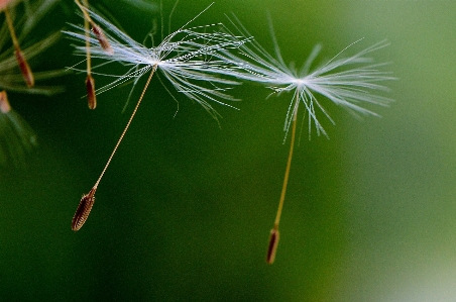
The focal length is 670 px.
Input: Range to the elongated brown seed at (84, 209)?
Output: Approx. 4.6 centimetres.
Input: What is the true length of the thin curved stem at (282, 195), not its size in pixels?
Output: Approx. 1.1 centimetres.
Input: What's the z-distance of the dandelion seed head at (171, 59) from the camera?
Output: Approx. 5.2 centimetres.
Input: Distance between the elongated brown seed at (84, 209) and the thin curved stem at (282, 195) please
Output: Approx. 1.4 centimetres.
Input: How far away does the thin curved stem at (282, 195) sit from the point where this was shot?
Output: Approx. 4.5 centimetres.
